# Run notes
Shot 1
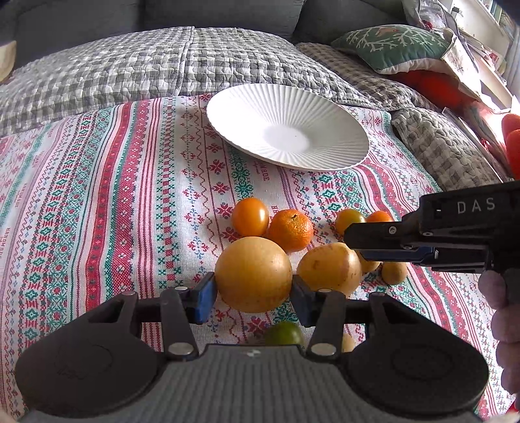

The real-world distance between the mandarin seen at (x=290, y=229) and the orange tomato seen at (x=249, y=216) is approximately 1.4 inches.
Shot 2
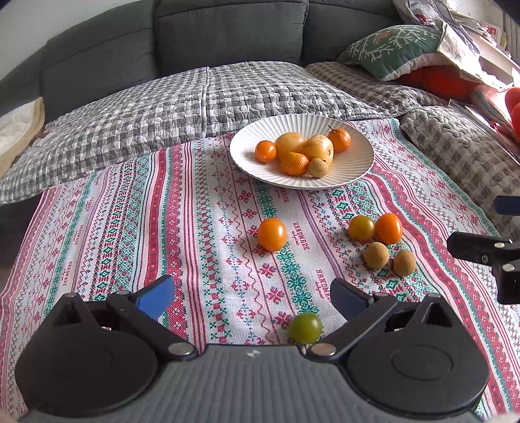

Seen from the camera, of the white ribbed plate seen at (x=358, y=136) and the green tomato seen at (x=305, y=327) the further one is the white ribbed plate.
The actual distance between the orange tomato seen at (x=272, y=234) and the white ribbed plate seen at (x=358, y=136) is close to 9.1 inches.
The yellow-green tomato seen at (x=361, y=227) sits 9.8 inches from the camera.
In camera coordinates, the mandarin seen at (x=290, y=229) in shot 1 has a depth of 7.8 inches.
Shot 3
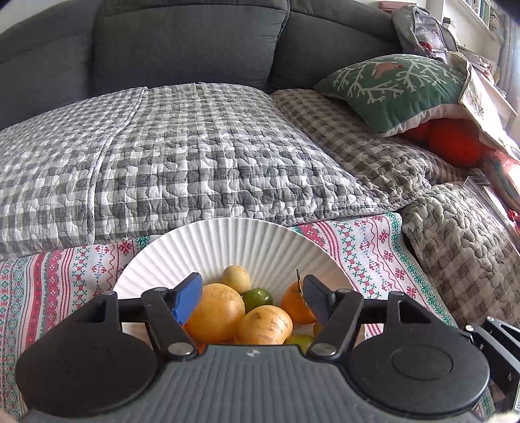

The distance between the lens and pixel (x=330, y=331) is 2.7 inches.
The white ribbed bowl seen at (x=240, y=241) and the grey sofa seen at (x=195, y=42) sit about 24.1 inches from each other.
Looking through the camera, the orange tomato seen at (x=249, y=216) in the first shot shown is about 8.0 inches away.
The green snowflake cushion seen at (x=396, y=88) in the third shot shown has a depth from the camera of 13.5 inches.
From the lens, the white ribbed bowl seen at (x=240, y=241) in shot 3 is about 9.5 inches away.
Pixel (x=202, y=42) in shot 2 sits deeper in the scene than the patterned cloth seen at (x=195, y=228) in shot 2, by 16.5 inches.
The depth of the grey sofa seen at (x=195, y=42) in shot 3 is 20.8 inches.
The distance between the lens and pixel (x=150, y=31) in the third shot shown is 19.1 inches.
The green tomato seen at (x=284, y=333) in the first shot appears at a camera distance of 5.9 inches.
